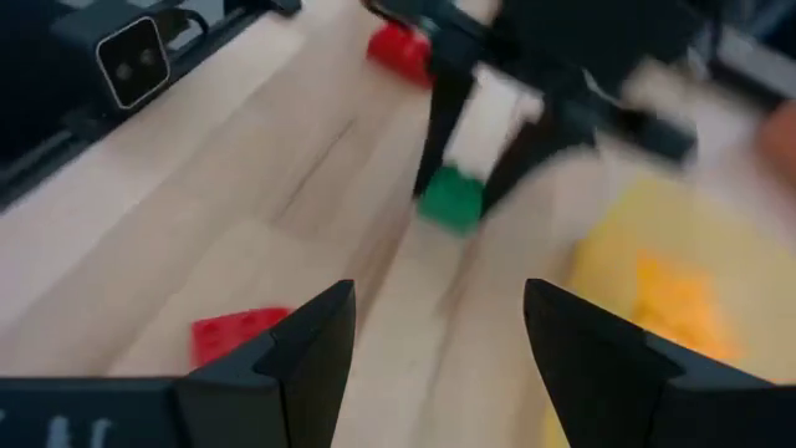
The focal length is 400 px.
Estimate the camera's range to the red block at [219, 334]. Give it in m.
Approx. 0.171 metres
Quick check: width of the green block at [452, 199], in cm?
Approx. 3.2 centimetres
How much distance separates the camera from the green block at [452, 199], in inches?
Approx. 8.6 inches
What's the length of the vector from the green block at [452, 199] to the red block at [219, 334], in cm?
Approx. 13.1 centimetres
